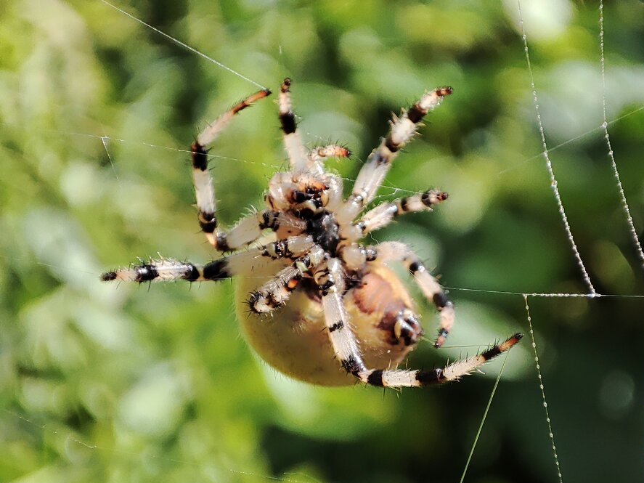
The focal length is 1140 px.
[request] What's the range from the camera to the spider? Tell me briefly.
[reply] Around 8.6 cm.
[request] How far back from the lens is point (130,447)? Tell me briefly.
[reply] Maybe 9.8 cm.
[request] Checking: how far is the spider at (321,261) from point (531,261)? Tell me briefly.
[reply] Best guess: 3.3 cm.
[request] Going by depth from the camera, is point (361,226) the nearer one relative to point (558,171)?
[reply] yep
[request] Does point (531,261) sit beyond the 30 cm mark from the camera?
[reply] nope
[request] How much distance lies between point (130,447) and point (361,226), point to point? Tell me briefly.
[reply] roughly 2.9 cm
